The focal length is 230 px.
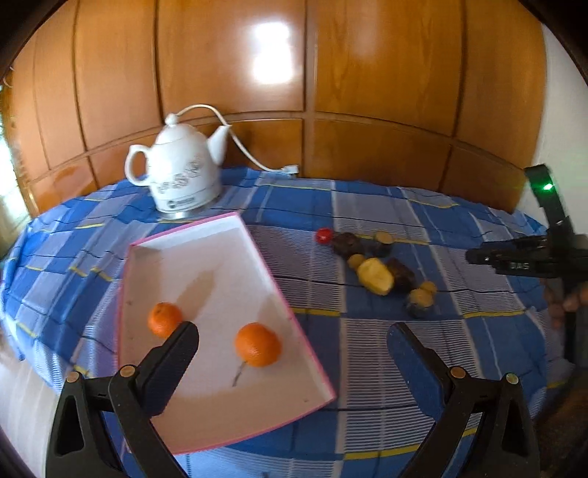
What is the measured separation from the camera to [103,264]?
0.919 ft

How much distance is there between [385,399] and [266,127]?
1.796 ft

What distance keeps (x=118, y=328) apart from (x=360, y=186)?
0.524 m

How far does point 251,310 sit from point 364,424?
0.166 metres

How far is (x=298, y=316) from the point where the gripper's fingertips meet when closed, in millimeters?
115

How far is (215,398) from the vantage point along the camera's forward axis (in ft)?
0.548

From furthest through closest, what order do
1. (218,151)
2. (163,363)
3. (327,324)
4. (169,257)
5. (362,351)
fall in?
(218,151), (169,257), (327,324), (362,351), (163,363)

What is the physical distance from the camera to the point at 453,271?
11.69 inches

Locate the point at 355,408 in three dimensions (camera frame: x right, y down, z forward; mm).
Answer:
(57, 136, 163)

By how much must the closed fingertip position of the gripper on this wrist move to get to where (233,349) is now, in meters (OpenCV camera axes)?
(-0.059, 0.058, 0.076)

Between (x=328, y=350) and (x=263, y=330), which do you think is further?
(x=328, y=350)

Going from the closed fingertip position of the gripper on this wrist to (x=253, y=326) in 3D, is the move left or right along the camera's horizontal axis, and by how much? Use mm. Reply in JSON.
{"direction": "left", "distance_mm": 33}

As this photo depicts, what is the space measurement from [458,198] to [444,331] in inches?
19.05

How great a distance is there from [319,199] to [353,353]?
312 mm

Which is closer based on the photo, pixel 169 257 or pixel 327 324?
pixel 327 324

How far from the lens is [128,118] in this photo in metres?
0.424

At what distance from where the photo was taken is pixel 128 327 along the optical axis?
0.204 m

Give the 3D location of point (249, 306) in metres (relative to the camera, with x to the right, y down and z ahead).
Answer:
(-0.048, 0.056, 0.246)

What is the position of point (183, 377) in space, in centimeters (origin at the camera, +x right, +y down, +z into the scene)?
(-10.6, 11.8, 17.9)

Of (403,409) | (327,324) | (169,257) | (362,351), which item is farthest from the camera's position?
(169,257)

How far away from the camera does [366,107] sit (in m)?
0.407

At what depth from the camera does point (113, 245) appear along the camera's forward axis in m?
0.320

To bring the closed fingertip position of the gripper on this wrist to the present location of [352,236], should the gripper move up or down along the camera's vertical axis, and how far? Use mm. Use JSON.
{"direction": "up", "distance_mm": 64}

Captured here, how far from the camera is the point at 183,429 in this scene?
139mm

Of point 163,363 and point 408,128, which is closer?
point 163,363

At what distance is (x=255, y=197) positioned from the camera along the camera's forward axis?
0.438 metres

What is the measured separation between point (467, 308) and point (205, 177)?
0.481 meters
